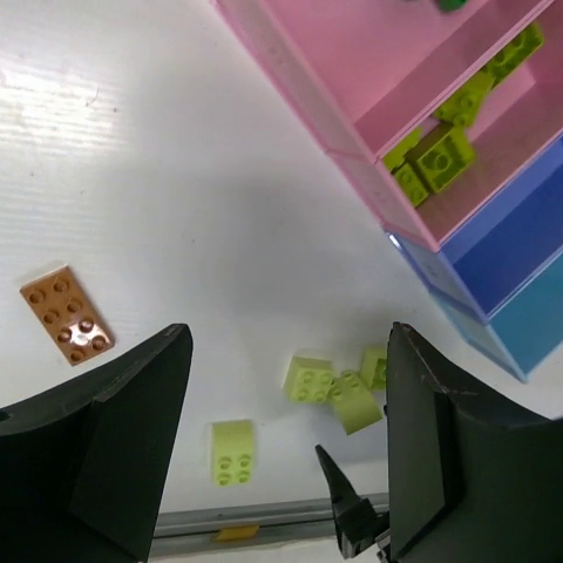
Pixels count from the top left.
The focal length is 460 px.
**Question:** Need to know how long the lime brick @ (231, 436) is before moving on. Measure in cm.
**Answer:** 5.1 cm.

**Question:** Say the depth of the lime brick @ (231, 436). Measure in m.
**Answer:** 0.369 m.

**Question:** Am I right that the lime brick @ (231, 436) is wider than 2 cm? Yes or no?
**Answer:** Yes.

